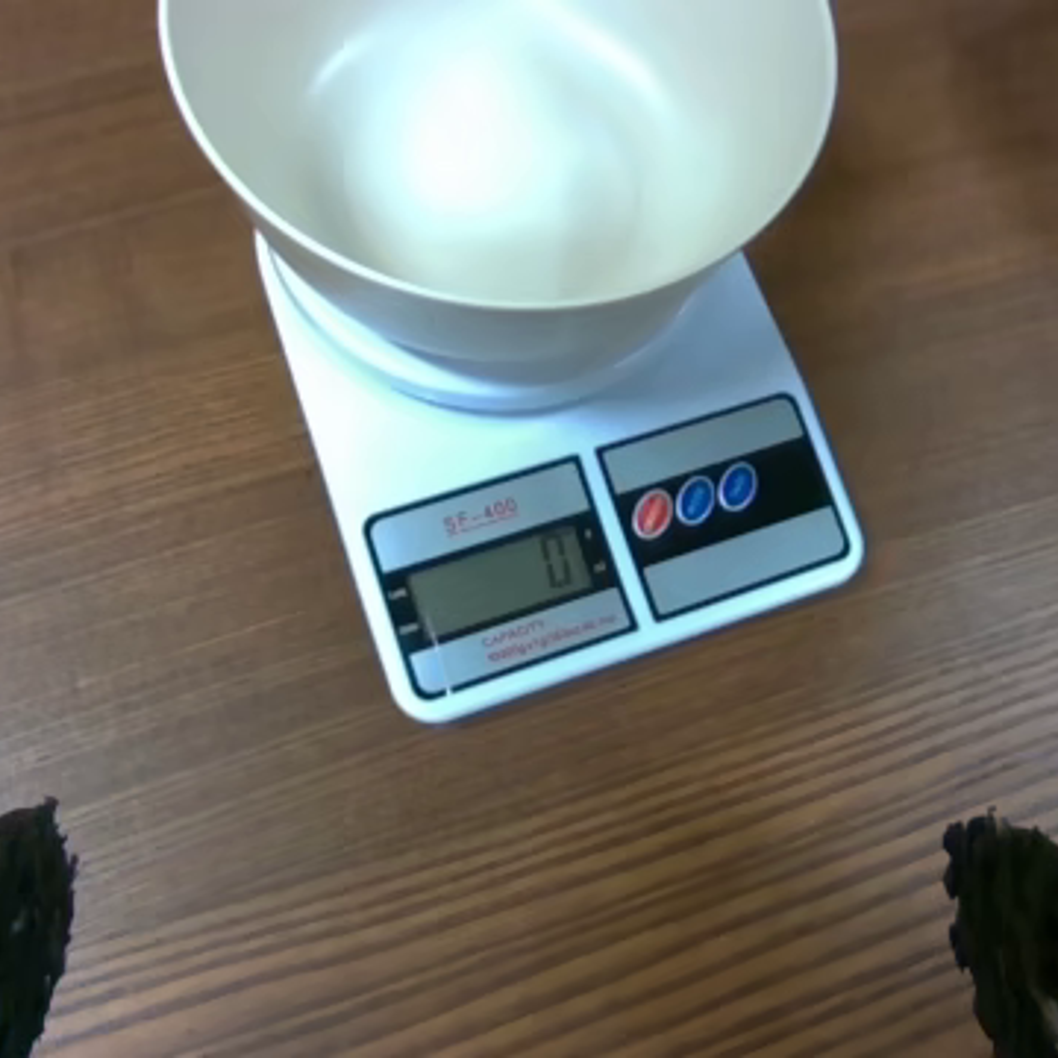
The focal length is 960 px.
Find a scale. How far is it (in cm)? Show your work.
Location: (601, 509)
Edges: (330, 489), (779, 340)
Apparent size = sqrt((779 - 330)**2 + (489 - 340)**2) = 473 px
Real size ~ 14.9 cm
Distance from the camera = focal length * real size / apparent size = 960 * 14.9 / 473 = 30.2 cm
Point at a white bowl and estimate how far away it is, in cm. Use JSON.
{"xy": [504, 163], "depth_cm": 29.4}
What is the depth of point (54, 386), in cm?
30.2
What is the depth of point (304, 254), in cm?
21.3
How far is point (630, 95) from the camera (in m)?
0.299
